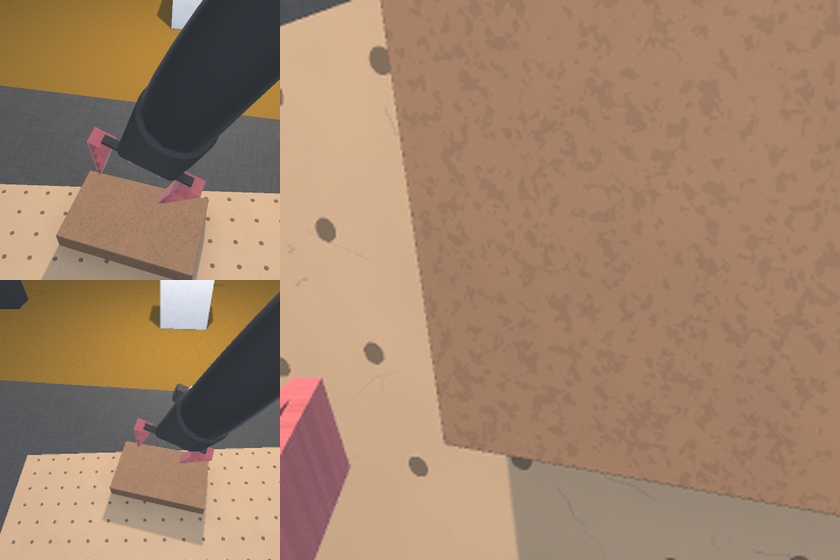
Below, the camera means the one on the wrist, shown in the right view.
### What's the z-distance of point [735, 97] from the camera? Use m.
0.169 meters

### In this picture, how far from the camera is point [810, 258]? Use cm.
17.2 centimeters

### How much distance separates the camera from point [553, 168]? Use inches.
7.6 inches

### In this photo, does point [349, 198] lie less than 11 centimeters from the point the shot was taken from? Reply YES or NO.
NO

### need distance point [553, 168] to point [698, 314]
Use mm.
42 millimeters

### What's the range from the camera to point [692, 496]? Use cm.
24.0 centimeters

